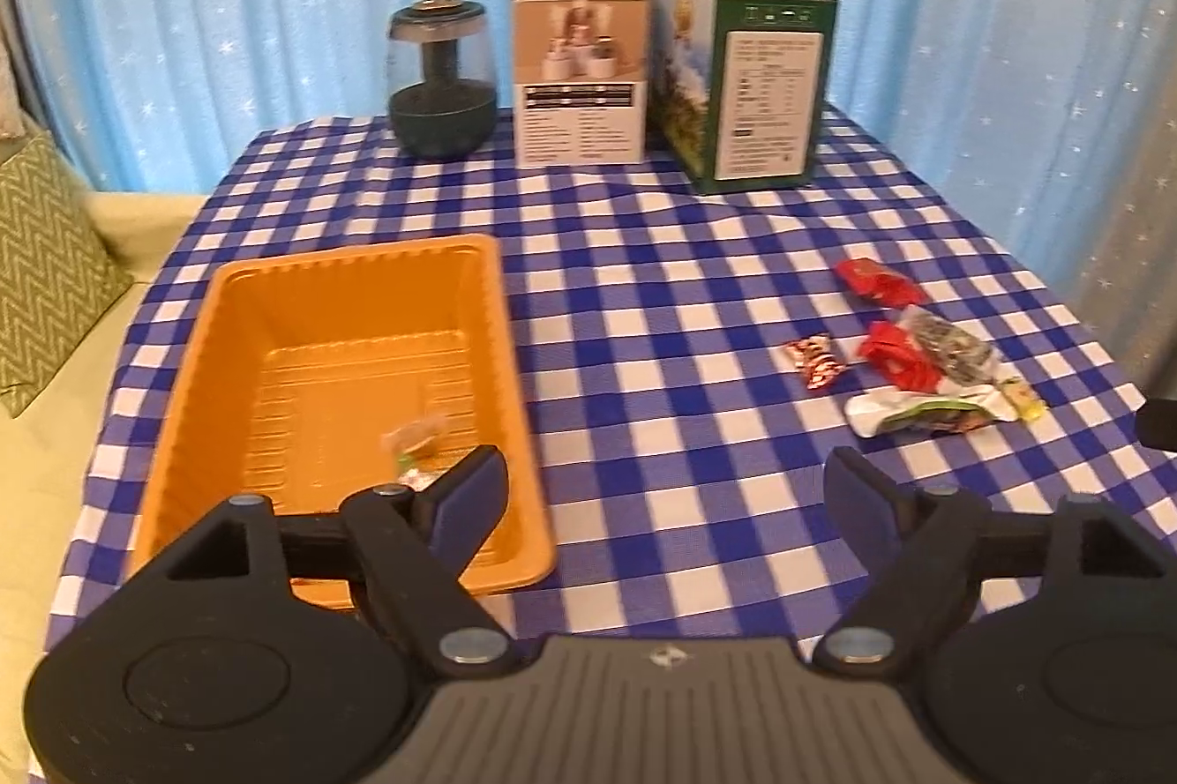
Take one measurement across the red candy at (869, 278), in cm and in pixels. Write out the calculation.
Actual span ≈ 7.5 cm
Opposite edges: (838, 263), (918, 303)
Span in the image = √((918 - 838)² + (303 - 263)²) = 89 px
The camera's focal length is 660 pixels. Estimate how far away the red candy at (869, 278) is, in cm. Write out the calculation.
Depth = focal length × actual span / span in the image = 660 × 7.5 / 89 = 55.6 cm
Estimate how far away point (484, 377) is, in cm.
38.9
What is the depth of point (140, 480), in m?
0.32
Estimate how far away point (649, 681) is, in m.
0.06
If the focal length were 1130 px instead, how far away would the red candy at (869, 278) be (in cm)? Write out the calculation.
Depth = focal length × actual span / span in the image = 1130 × 7.5 / 89 = 95.2 cm
